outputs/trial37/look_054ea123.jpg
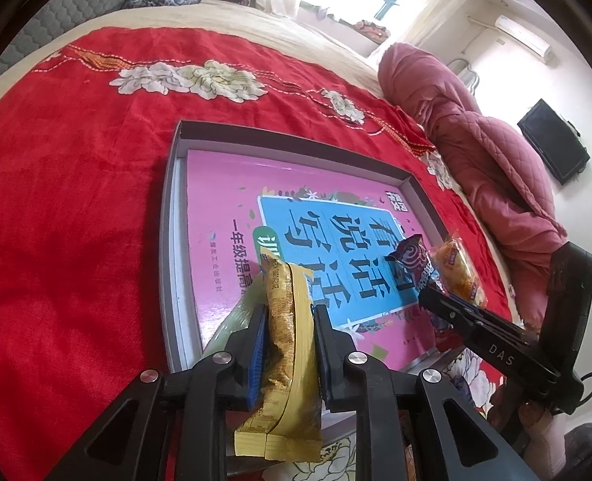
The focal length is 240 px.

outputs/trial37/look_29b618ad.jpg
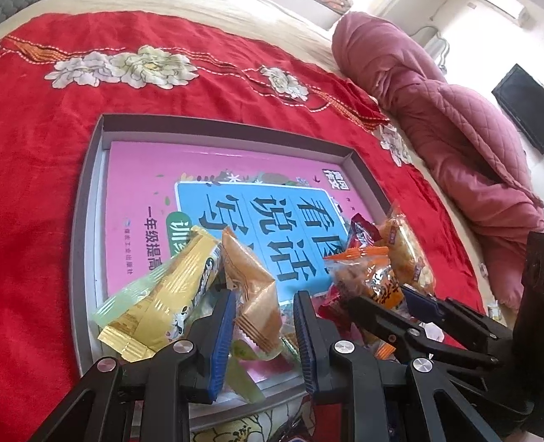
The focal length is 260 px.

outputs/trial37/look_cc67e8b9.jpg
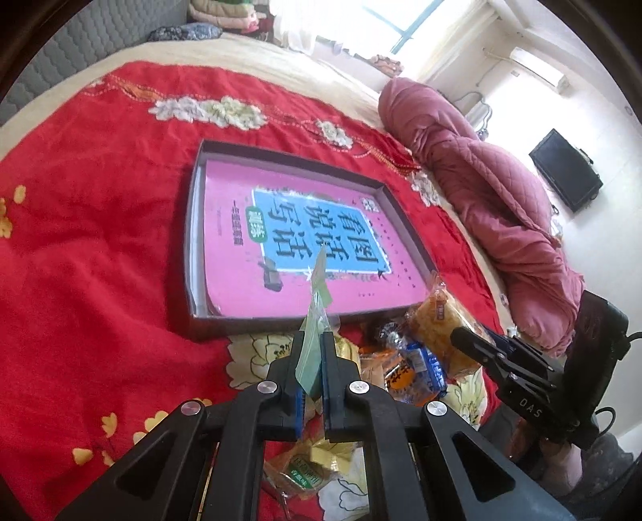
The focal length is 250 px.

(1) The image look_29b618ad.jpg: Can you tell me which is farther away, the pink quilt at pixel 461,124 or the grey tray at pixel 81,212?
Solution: Depth comparison of the pink quilt at pixel 461,124 and the grey tray at pixel 81,212: the farther is the pink quilt.
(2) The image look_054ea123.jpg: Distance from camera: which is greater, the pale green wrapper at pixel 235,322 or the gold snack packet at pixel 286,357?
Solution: Of the pale green wrapper at pixel 235,322 and the gold snack packet at pixel 286,357, the more distant from the viewpoint is the pale green wrapper.
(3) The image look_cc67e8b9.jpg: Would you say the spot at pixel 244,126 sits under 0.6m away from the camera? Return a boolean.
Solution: true
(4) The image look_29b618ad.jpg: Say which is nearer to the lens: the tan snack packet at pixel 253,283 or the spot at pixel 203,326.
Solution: Comparing how far the tan snack packet at pixel 253,283 and the spot at pixel 203,326 are from the camera, the nearer is the spot at pixel 203,326.
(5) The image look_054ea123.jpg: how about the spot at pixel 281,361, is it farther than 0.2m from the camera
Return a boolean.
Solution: false
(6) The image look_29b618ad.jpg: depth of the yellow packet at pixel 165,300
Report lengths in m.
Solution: Looking through the camera, the yellow packet at pixel 165,300 is about 0.102m away.
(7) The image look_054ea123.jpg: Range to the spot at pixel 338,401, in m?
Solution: Seen from the camera, the spot at pixel 338,401 lies at a depth of 0.062m.
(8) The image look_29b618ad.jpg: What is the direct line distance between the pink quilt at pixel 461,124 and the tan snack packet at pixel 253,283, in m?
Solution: Measured point to point, the pink quilt at pixel 461,124 and the tan snack packet at pixel 253,283 are 0.697m apart.
